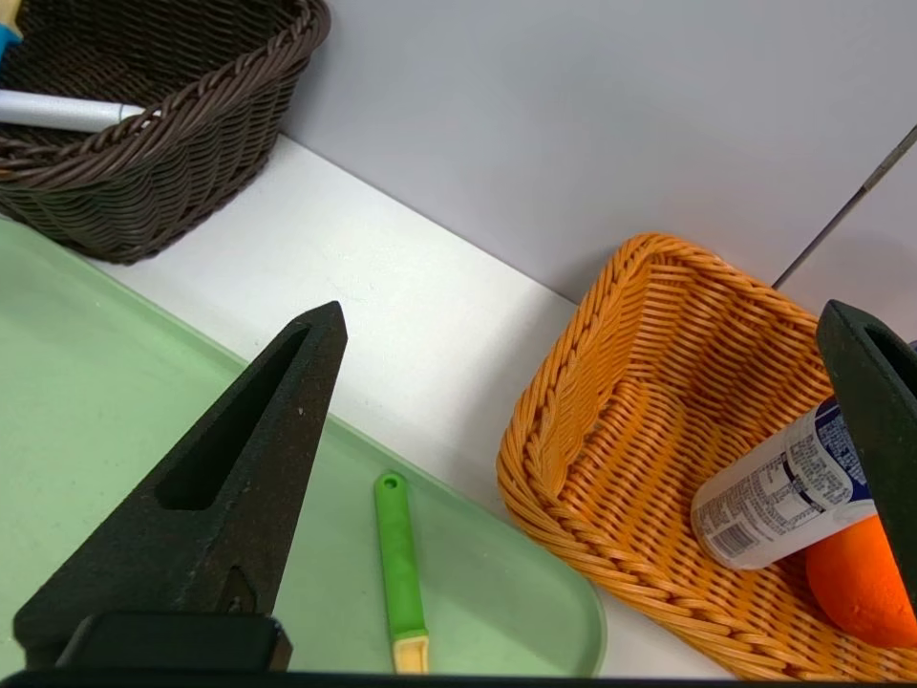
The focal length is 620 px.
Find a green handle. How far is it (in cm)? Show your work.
Position in the image: (399, 565)
Endpoints: (387, 473), (408, 636)
Apparent size = √((408 − 387)² + (636 − 473)²) = 164 px
True size ≈ 7.6 cm
Distance = focal length × true size ÷ apparent size = 620 × 7.6 ÷ 164 = 28.7 cm
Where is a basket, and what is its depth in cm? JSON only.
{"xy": [679, 374], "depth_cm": 37.7}
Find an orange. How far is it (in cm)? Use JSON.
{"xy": [858, 589], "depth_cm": 28.3}
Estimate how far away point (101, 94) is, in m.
0.386
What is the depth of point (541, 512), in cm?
22.6
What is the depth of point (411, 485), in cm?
30.6
